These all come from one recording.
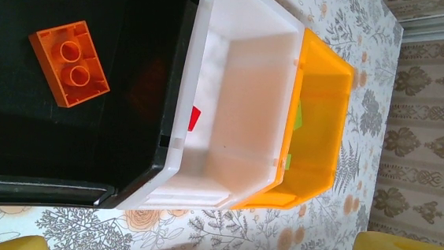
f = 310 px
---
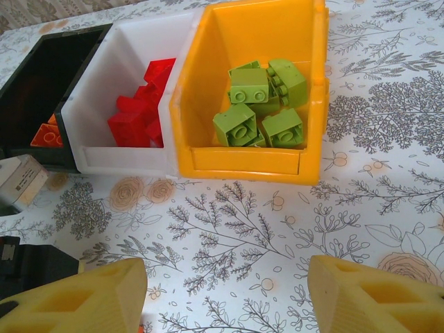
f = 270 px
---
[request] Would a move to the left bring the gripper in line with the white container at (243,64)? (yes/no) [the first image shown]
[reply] No.
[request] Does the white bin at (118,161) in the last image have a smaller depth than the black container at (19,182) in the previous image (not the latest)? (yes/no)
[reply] No.
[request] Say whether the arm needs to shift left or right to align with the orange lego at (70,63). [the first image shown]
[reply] Left.
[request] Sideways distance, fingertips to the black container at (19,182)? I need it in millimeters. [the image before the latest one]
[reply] Left 96 mm.
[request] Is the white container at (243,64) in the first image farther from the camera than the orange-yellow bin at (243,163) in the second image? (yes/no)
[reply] Yes.
